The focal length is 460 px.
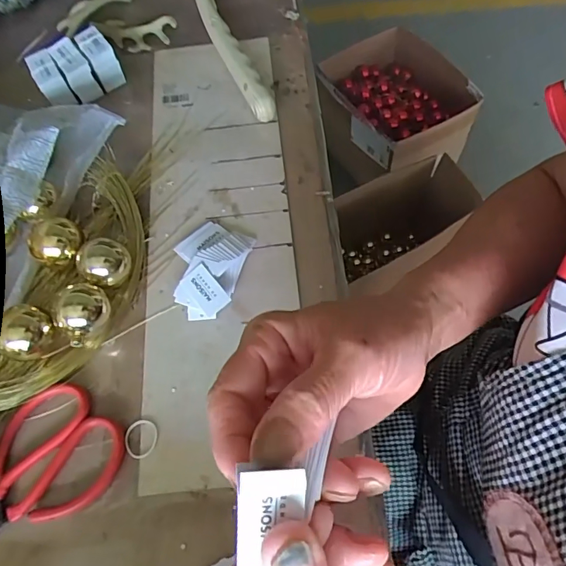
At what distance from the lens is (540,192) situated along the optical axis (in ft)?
1.016

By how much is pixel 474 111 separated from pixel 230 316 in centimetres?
92.1

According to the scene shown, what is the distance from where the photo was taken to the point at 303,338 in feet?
0.641

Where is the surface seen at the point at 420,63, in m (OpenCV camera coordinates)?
(0.351, -0.559, 1.168)

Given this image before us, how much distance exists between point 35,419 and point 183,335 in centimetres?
11.1

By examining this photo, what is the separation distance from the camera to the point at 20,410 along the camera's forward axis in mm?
303

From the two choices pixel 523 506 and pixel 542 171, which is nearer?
pixel 523 506

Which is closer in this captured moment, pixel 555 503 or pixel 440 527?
pixel 555 503

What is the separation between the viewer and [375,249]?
1038 millimetres

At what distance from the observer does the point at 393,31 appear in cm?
113.8

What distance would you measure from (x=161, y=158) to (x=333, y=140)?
80.8 centimetres

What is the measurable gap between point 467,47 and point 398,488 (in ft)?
4.876

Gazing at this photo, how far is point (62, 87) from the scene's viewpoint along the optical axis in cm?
41.4

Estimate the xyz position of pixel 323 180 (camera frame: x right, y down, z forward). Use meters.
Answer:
(0.034, -0.085, 0.383)

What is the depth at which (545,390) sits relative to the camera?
204 mm

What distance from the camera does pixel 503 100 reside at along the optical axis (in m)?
1.333

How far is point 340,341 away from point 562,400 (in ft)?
0.335

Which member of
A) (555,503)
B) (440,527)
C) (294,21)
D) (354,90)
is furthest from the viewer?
(354,90)

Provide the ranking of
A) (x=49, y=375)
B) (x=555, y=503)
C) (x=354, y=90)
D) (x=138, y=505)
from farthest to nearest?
1. (x=354, y=90)
2. (x=49, y=375)
3. (x=138, y=505)
4. (x=555, y=503)

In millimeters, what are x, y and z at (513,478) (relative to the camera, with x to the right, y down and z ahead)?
(111, 94, 220)

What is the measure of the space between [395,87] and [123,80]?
0.902 metres

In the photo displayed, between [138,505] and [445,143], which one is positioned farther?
[445,143]

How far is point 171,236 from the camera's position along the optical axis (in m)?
0.366
